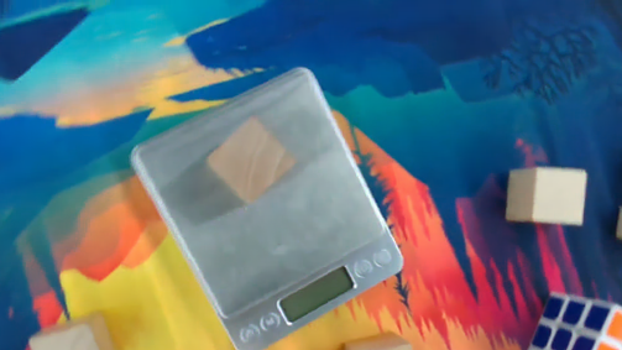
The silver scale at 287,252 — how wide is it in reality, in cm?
10.3
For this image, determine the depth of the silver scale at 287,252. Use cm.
30.3
